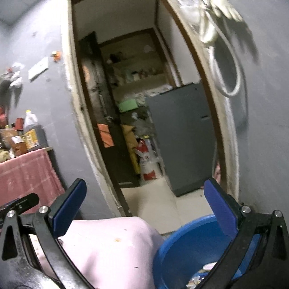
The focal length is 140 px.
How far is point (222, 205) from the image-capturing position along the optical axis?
2.93 inches

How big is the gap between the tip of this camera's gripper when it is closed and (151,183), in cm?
144.7

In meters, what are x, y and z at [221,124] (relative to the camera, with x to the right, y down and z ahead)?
(0.413, -0.104, 0.641)

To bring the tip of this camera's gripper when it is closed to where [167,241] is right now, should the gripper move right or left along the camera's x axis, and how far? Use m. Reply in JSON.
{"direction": "right", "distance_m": 0.062}

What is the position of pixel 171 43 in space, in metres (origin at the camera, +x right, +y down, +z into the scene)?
(0.334, -1.233, 1.324)

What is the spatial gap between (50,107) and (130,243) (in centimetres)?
75.3

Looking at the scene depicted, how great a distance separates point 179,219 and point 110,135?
1.079 metres

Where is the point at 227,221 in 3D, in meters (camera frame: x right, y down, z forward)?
(0.052, 0.049, 0.064)

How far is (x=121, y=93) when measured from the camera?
1.819 m

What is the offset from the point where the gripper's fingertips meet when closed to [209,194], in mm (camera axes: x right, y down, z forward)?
(53, 8, -33)

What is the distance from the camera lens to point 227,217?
6.5 centimetres

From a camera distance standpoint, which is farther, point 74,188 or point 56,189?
point 56,189

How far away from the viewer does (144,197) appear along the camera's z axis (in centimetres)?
128.2

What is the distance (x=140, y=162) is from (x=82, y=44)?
5.562ft

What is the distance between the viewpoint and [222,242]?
295 millimetres

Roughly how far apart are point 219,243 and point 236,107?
2.060 feet

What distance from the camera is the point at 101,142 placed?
0.770m

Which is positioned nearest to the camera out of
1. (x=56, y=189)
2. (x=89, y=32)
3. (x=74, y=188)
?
(x=74, y=188)

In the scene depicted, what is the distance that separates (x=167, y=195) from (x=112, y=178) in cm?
64.8

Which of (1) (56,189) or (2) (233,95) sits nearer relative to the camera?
(2) (233,95)

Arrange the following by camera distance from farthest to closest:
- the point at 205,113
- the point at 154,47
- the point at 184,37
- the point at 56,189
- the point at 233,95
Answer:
the point at 154,47, the point at 205,113, the point at 184,37, the point at 56,189, the point at 233,95

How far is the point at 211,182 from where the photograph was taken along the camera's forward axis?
3.84 inches

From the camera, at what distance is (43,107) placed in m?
0.611

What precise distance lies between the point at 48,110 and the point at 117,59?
62.14 inches

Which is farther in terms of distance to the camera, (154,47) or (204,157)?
(154,47)

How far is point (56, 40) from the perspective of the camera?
1.738 ft

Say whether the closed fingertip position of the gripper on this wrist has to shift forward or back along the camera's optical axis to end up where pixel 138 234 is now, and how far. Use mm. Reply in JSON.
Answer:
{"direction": "forward", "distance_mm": 116}
